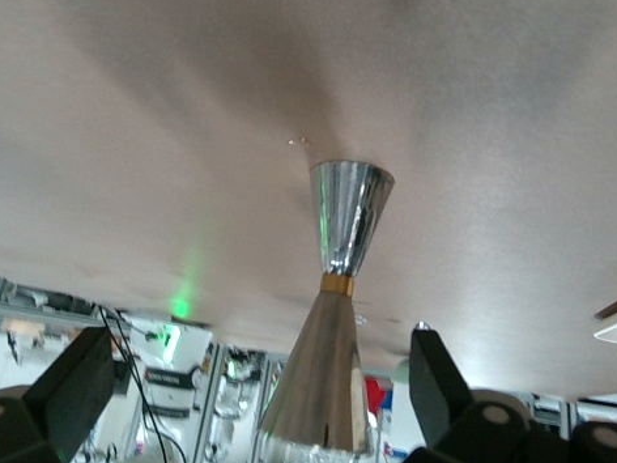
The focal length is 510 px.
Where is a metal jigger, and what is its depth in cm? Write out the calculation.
Location: (319, 402)
Opposite edges: (312, 446), (358, 163)
Apparent size = sqrt((358 - 312)**2 + (446 - 163)**2) = 287 px
Real size ~ 11.4 cm
Distance = focal length * real size / apparent size = 510 * 11.4 / 287 = 20.3 cm
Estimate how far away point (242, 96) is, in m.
0.19
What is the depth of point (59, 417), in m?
0.12
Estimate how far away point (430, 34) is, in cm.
14.3
